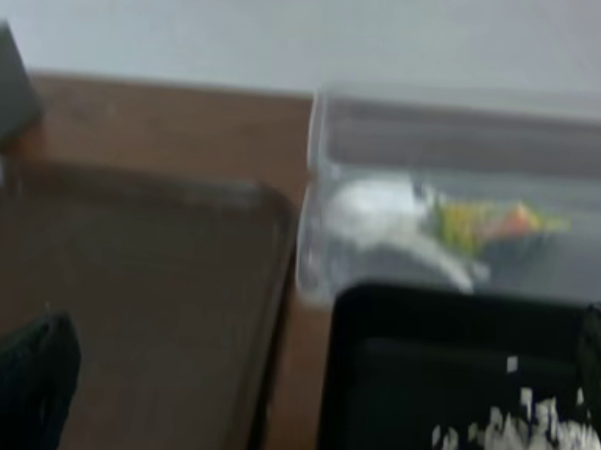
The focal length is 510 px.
Query: How far across, left or right, is the brown tray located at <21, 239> from the jaws? Use millimeters.
Result: Roughly 216 mm to the left for the brown tray.
Query: Report the distance the brown tray lies ahead of the fingertips along the gripper's heading. Use millimeters.
Result: 236 mm.
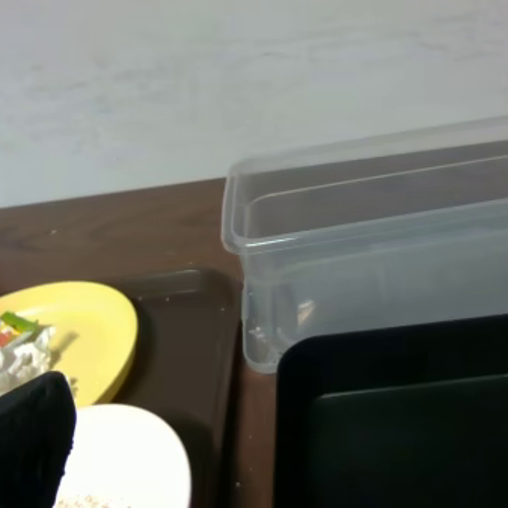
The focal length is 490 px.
Query: How far across, left or right, is the brown tray located at <186, 299> from the jaws? Use millimeters.
Result: Roughly 101 mm to the left for the brown tray located at <186, 299>.
Query: Report the distance the brown tray located at <186, 299> lies ahead of the fingertips along the gripper's heading. Use millimeters.
Result: 278 mm.
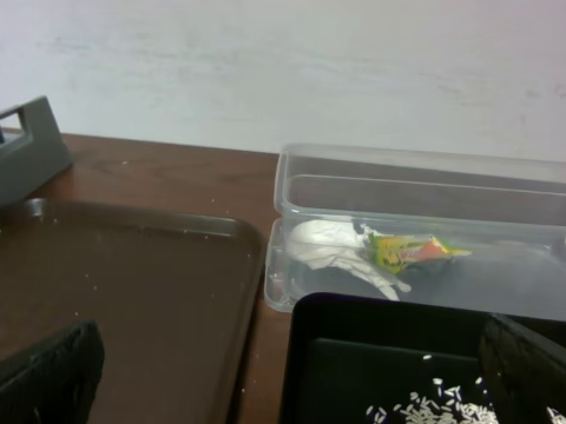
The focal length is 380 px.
Query: How far across, left or right, is the brown tray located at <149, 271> from the jaws? Use millimeters.
Result: Roughly 127 mm to the left for the brown tray.
Query: Report the distance the brown tray lies ahead of the fingertips along the gripper's heading. Use millimeters.
Result: 230 mm.
